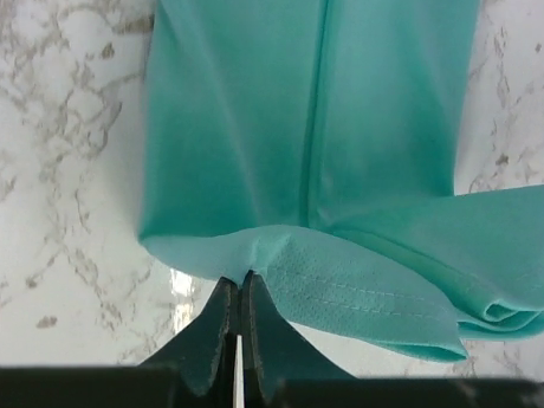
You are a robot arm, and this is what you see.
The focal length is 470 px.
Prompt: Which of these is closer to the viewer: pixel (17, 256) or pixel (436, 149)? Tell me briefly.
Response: Of the two, pixel (17, 256) and pixel (436, 149), the one nearest the camera is pixel (17, 256).

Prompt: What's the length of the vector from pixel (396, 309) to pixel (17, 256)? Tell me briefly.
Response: The vector from pixel (396, 309) to pixel (17, 256) has a length of 0.192 m.

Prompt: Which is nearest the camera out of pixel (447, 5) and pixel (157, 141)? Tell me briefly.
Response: Looking at pixel (447, 5) and pixel (157, 141), what sits nearer the lens is pixel (157, 141).

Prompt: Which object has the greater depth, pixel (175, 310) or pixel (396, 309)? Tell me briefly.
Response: Seen from the camera, of pixel (175, 310) and pixel (396, 309) the further one is pixel (175, 310).

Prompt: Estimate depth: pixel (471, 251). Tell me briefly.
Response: Seen from the camera, pixel (471, 251) lies at a depth of 0.195 m.

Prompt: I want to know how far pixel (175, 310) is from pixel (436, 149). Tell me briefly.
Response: The estimated distance from pixel (436, 149) to pixel (175, 310) is 0.204 m.

